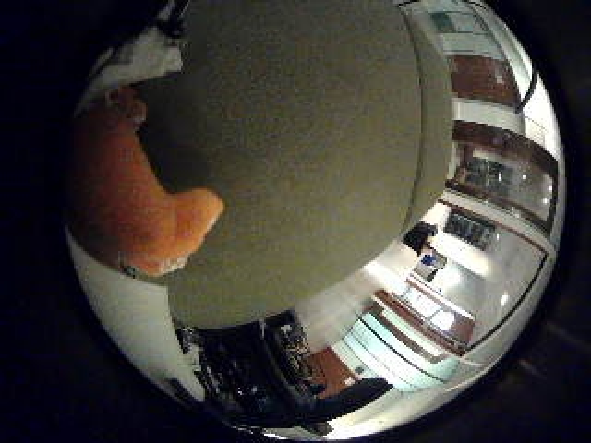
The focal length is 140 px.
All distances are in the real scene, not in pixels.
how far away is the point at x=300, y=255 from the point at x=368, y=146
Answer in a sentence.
They're about 6.8 inches apart.

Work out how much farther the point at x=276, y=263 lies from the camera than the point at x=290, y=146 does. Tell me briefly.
Roughly 1.2 inches.

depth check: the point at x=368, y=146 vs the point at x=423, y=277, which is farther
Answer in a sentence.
That's the point at x=423, y=277.

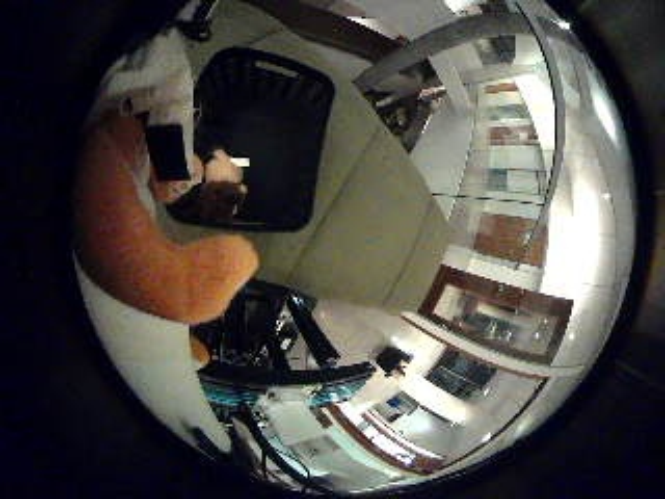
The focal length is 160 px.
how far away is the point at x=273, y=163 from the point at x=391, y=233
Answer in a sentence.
They're about 22.7 inches apart.

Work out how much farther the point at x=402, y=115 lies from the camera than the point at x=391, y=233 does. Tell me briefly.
Roughly 165.0 inches.

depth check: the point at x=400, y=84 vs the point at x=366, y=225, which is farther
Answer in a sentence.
That's the point at x=400, y=84.

